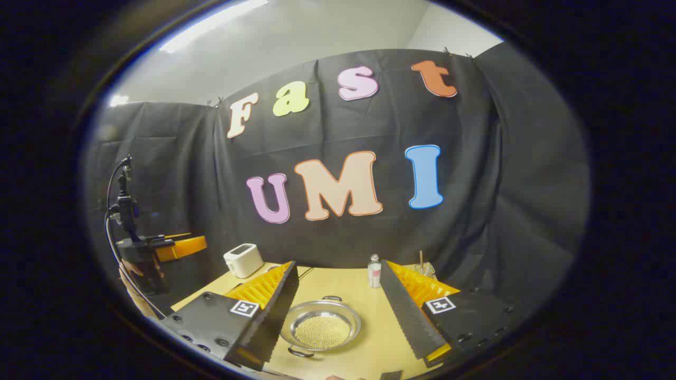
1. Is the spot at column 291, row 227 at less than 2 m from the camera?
Yes
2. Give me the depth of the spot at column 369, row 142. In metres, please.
0.697 m
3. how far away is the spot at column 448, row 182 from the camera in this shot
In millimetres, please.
639 mm
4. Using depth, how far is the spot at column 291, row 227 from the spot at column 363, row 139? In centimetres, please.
62.4 cm
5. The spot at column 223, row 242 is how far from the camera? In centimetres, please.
96.3 cm
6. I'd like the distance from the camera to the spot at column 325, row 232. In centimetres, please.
82.8 cm
